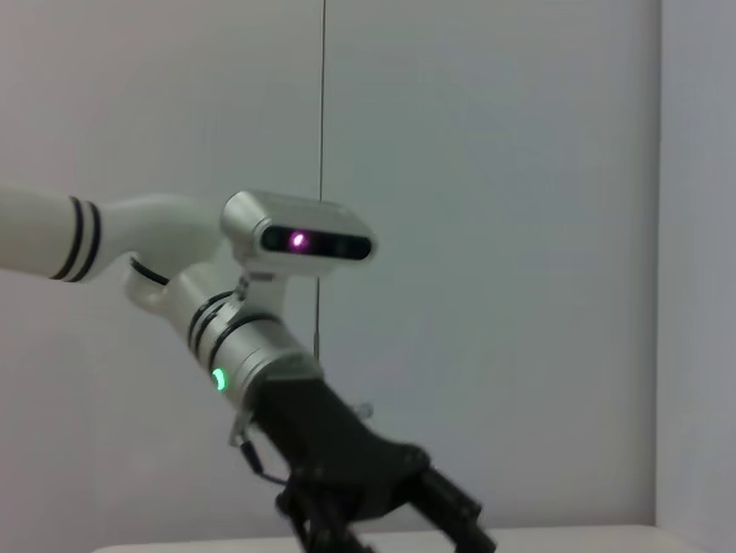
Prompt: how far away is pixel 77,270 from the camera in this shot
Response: 45.0 cm

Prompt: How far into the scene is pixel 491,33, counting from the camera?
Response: 78.0 cm

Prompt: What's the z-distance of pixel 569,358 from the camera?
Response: 79.8 cm

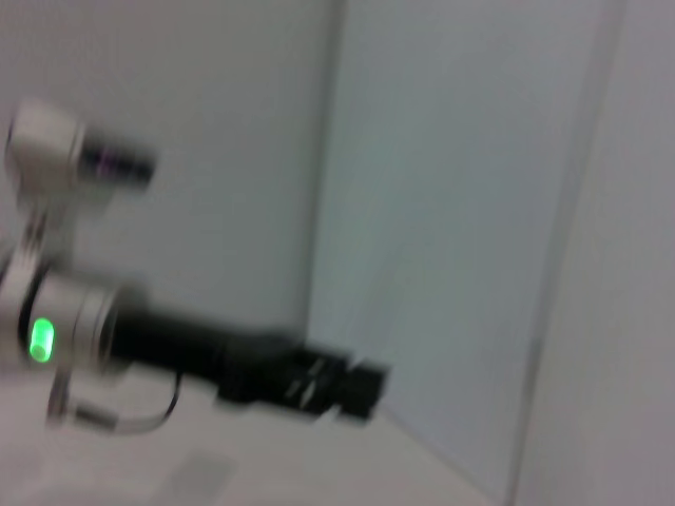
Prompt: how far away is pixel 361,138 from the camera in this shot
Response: 68.3 cm

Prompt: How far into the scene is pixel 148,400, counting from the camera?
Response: 62.5 cm

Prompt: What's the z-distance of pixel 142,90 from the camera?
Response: 65.3 cm

